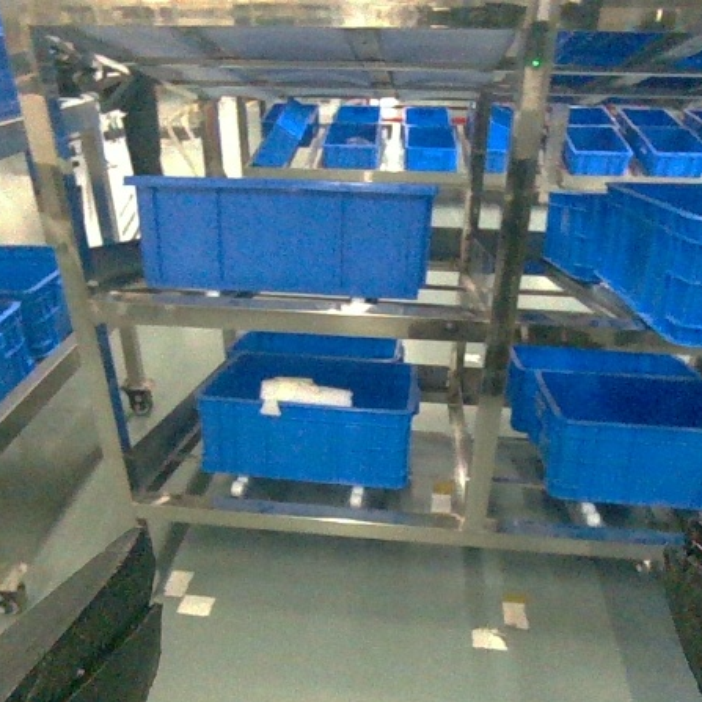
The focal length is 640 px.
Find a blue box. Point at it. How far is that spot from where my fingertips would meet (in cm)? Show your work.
Where the fingertips would meet: at (420, 537), depth ≈ 10.0 cm
Blue box: at (314, 443), depth ≈ 123.2 cm
Forward = object depth − fingertip depth = 123.2 − 10.0 = 113.2 cm
Right of the fingertips ≈ -10.5 cm
Down from the fingertips ≈ 7.4 cm
Straight-line distance = √(forward² + right² + down²) = √(113.2² + (-10.5)² + 7.4²) = 113.9 cm
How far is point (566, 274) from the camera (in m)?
1.386
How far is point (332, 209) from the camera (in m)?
0.957
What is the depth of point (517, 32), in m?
0.792
